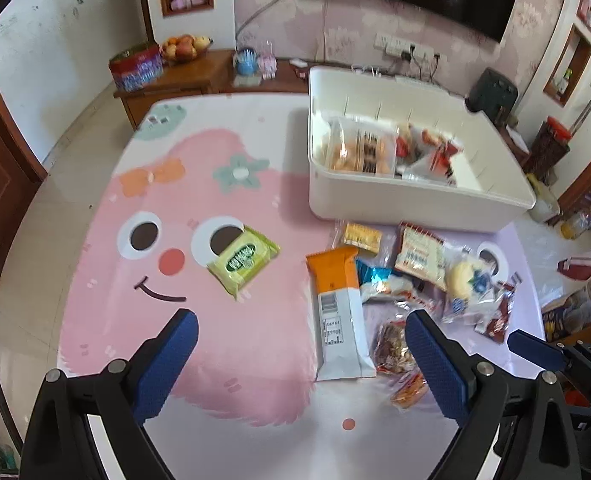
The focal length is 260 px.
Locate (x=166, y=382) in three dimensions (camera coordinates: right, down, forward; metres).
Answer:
(-0.047, 0.051, 0.076)

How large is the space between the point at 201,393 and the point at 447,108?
0.560 m

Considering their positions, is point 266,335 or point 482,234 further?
point 482,234

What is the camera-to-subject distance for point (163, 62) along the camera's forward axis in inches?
36.57

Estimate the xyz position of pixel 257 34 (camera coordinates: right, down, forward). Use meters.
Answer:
(-0.205, -1.100, 1.070)

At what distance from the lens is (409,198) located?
9.96 inches

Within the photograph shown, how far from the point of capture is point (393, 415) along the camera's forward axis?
7.91 inches

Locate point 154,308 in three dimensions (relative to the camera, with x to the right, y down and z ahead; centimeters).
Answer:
(-15.0, 7.3, 24.3)

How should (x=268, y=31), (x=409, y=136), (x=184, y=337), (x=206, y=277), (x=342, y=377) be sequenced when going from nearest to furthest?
(x=184, y=337) → (x=342, y=377) → (x=206, y=277) → (x=409, y=136) → (x=268, y=31)

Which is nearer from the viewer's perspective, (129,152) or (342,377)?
(342,377)

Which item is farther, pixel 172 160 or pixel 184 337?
pixel 172 160

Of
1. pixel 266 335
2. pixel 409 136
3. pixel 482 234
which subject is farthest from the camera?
pixel 409 136

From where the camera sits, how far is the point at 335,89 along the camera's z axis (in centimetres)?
37.7

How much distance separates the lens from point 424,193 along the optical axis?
241mm

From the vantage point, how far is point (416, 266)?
0.822 ft

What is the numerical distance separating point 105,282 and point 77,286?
0.051 m

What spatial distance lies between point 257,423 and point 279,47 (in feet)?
5.068

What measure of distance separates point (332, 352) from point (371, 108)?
1.283ft

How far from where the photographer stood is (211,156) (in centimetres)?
35.5

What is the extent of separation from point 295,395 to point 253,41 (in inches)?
60.34

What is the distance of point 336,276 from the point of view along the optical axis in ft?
0.803

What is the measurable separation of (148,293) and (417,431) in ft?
1.050

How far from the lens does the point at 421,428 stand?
191mm
